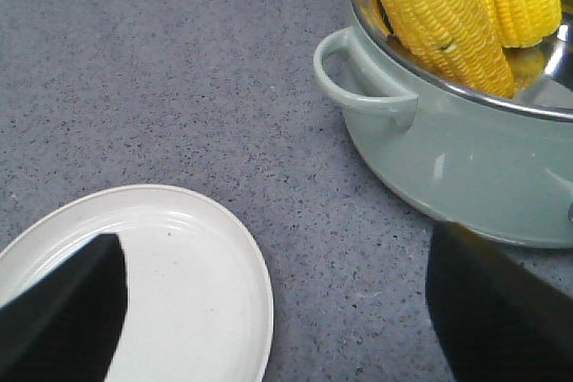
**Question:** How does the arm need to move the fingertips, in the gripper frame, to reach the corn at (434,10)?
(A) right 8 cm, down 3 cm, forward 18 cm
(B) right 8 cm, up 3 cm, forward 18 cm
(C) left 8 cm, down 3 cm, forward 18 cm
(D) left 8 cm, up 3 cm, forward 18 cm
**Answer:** (B)

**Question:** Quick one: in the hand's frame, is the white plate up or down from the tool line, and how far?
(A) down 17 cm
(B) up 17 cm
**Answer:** (A)

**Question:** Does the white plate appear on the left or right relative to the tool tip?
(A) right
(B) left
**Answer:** (B)

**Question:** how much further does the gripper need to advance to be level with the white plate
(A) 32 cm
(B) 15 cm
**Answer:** (B)

